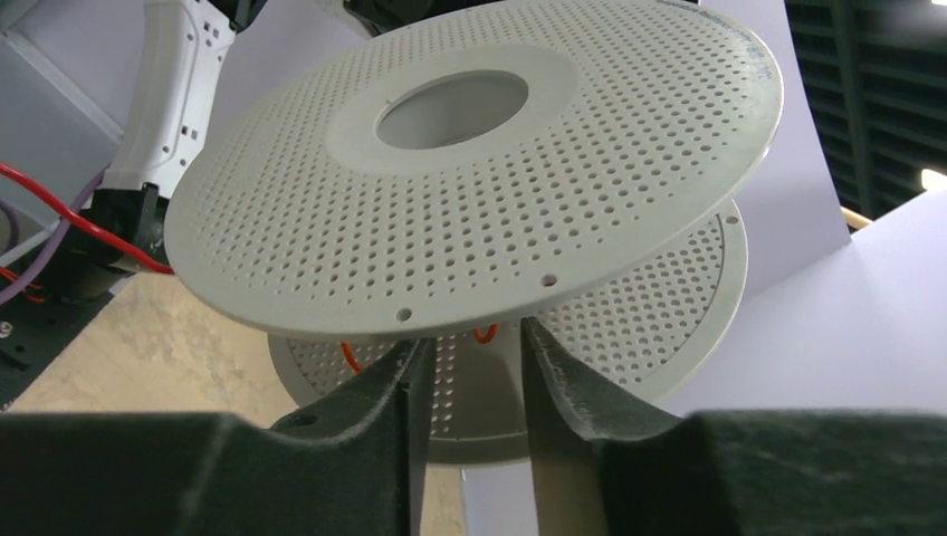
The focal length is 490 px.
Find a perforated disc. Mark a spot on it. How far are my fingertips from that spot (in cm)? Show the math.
Where the fingertips would meet: at (477, 325), depth ≈ 15.0 cm
Perforated disc: at (461, 175), depth ≈ 13.1 cm
Ahead = object depth - fingertip depth = 13.1 - 15.0 = -1.9 cm
Right of the fingertips ≈ -0.4 cm
Down from the fingertips ≈ -4.2 cm
Straight-line distance = √(ahead² + right² + down²) = √((-1.9)² + (-0.4)² + (-4.2)²) = 4.6 cm
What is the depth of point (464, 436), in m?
0.146
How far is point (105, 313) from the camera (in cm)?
49.9
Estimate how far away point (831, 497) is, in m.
0.030
